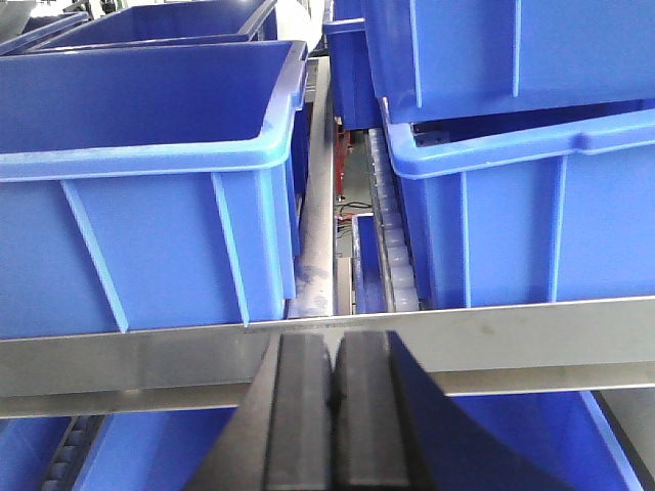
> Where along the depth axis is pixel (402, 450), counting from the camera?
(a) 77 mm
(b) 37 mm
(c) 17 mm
(a)
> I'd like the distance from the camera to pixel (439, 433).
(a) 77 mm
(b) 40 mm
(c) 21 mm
(a)
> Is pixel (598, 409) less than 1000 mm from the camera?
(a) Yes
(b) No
(a)
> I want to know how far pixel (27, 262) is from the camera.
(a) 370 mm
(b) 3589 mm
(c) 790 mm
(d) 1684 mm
(a)
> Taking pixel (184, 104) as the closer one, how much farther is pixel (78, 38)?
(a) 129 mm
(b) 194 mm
(b)
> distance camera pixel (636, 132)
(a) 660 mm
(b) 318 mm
(b)
